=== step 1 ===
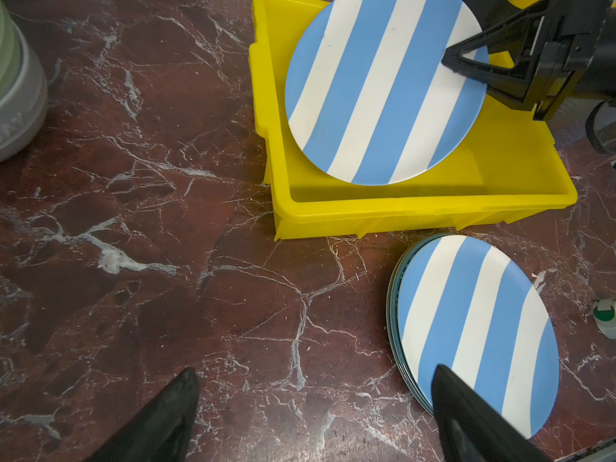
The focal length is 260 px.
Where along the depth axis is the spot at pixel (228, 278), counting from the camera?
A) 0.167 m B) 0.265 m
B
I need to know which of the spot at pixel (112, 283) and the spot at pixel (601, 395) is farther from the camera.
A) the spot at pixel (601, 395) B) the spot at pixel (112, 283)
A
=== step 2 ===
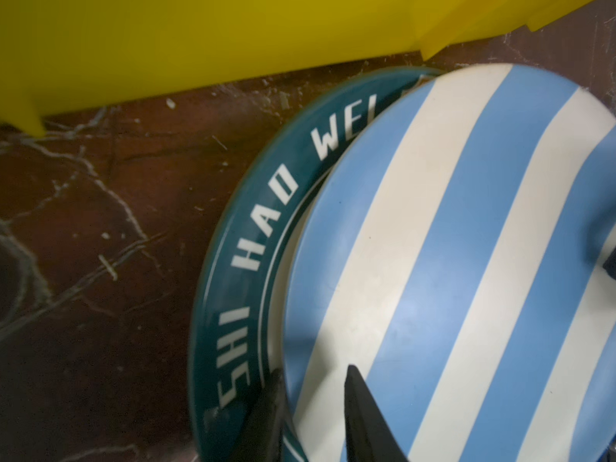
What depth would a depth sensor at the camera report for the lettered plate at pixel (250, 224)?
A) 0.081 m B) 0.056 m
A
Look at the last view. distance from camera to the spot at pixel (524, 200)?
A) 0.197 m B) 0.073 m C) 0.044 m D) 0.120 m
D
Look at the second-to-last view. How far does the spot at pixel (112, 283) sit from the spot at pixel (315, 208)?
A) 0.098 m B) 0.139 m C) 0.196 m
C
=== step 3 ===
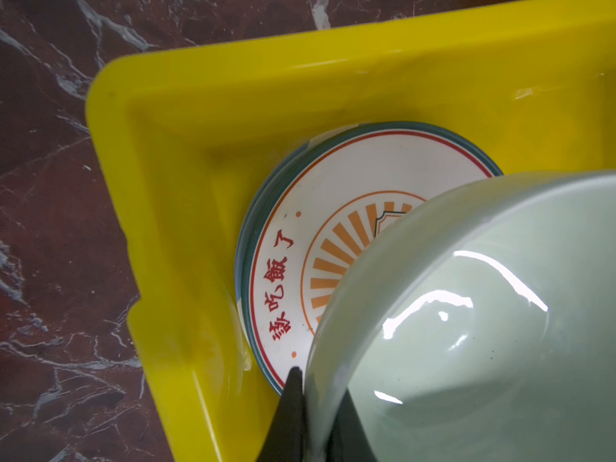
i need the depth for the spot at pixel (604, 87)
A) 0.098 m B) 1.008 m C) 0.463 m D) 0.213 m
D
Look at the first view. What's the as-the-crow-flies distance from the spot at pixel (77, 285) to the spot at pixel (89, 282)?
0.009 m.
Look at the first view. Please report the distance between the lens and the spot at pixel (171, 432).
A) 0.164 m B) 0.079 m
B
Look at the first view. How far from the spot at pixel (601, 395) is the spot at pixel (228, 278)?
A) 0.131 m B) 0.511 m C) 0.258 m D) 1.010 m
B
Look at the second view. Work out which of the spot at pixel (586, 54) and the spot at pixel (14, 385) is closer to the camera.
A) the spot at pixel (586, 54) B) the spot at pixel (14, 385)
B
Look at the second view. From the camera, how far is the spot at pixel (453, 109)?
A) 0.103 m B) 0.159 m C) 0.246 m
A
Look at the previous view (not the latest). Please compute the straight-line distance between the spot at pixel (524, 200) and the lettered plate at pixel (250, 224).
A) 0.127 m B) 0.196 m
A
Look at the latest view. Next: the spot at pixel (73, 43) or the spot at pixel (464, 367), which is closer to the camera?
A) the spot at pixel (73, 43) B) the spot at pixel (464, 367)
B
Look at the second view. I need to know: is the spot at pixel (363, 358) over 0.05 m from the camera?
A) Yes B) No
A
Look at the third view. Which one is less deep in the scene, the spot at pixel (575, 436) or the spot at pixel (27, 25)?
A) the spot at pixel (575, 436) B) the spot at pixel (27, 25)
A
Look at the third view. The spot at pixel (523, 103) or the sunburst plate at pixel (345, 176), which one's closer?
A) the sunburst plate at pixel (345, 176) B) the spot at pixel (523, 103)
A
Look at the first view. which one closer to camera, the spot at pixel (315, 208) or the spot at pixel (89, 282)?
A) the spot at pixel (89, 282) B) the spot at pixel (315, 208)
B
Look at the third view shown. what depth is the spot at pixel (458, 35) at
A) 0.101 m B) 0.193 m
A
